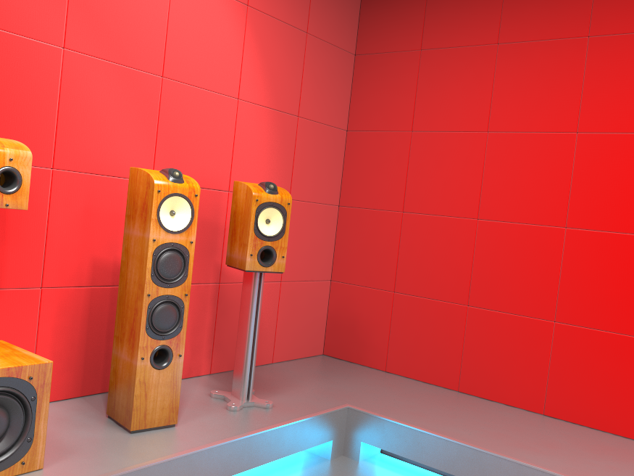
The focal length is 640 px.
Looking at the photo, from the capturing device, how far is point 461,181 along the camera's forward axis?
372 centimetres

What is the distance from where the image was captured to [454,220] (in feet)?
12.3

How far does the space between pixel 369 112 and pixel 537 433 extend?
218 cm

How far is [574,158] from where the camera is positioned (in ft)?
10.9

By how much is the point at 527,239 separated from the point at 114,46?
7.52ft

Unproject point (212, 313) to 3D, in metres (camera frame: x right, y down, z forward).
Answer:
(-0.56, 0.41, 3.49)

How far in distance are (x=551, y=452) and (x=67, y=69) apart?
265cm

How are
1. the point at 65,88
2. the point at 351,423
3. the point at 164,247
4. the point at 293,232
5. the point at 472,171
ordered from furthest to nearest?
the point at 293,232, the point at 472,171, the point at 351,423, the point at 65,88, the point at 164,247

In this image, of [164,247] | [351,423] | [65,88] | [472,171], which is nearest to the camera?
[164,247]

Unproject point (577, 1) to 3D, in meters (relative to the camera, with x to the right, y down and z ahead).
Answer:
(1.37, -1.24, 3.34)

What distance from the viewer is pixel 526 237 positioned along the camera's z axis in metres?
3.47

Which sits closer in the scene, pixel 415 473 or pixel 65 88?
pixel 65 88

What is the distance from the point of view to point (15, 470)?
2075mm

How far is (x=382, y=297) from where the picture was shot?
4.03 m

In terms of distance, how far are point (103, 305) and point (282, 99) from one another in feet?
5.11

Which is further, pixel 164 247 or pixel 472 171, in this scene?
pixel 472 171

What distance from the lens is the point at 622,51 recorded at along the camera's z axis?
3194mm

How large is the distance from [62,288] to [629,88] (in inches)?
112

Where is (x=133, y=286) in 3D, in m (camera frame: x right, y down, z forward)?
(-0.73, 0.19, 2.58)

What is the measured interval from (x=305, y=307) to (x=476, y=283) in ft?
3.62

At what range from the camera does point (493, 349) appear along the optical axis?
3.56 m

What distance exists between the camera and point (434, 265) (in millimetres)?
3812

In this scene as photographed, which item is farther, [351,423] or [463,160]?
[463,160]
